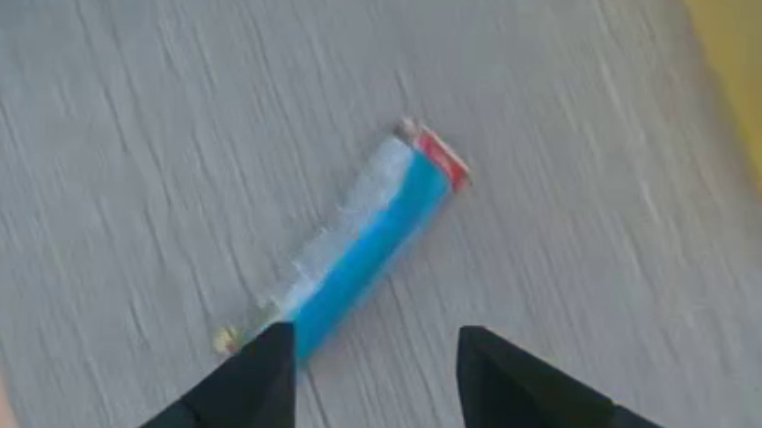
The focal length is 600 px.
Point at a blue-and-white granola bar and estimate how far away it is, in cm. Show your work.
Location: (352, 247)
Edges: (317, 232), (372, 282)
Size in the image = √((372 - 317)² + (282 - 232)²) = 74 px
Actual size ≈ 3.0 cm
Depth = focal length · actual size / size in the image = 600 · 3.0 / 74 = 24.3 cm
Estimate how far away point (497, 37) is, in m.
0.261
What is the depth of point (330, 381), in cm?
26.2
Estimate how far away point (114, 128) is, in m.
0.269
